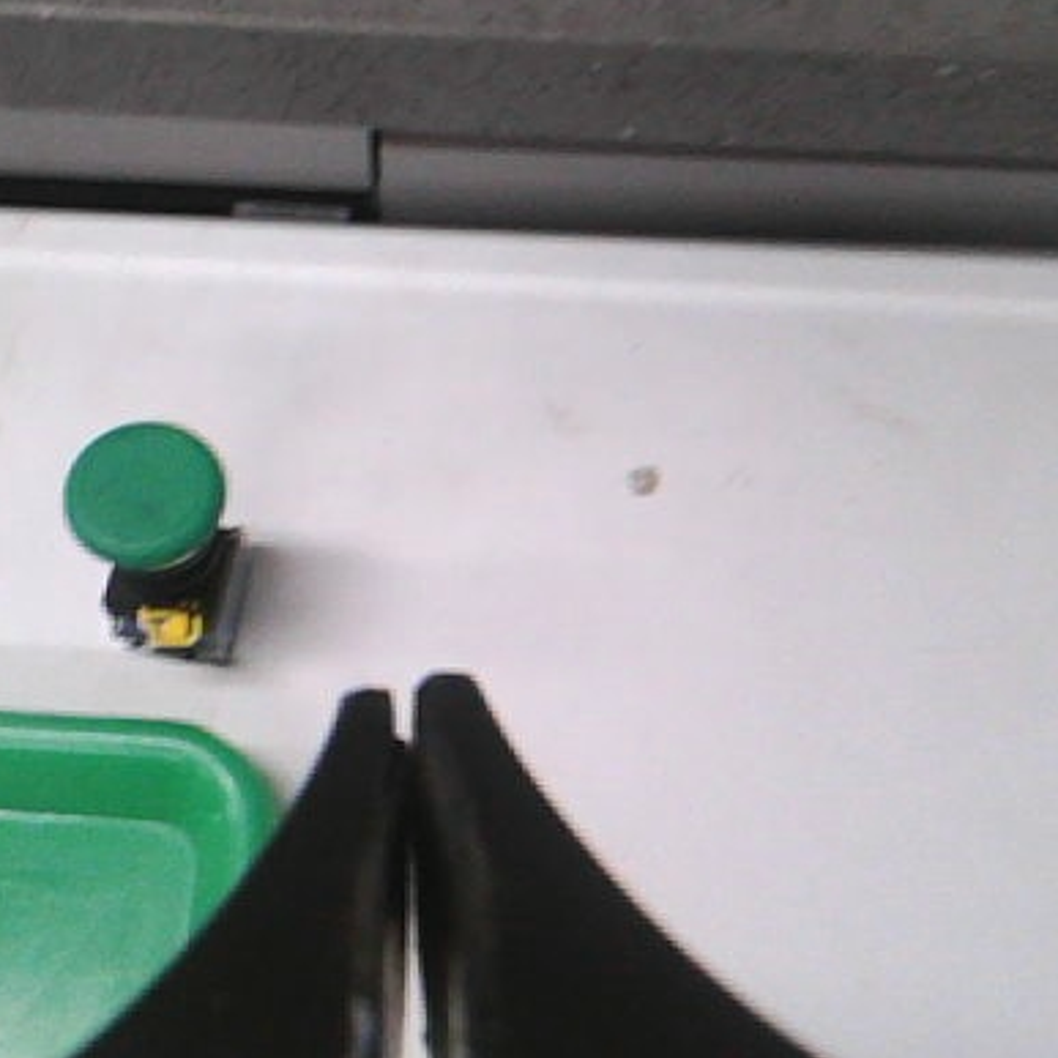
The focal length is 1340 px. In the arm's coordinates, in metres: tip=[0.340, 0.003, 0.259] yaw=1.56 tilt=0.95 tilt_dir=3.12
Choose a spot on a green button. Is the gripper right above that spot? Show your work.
Green button: at (157, 531)
Going straight down, the gripper lands: below the picture
Error right in the picture ≈ -0.058 m
Error up in the picture ≈ 0.113 m
Picture right, in the arm's axes = (cos(yaw), sin(yaw)) = (cos(1.56), sin(1.56)) = (0.011, 1.000)
Picture up, in the arm's axes = (-sin(yaw), cos(yaw)) = (-1.000, 0.011)
Move = error right × picture right + error up × picture up = -0.058 × (0.011, 1.000) + 0.113 × (-1.000, 0.011) = (-0.114, -0.057) m
Goal = tip + move = (0.340, 0.003) + (-0.114, -0.057) = (0.226, -0.054) m
Length of the move = √((-0.114)² + (-0.057)²) = 0.127 m
Lined up (within 0.02 m)? 0.127 ≥ 0.02, so no
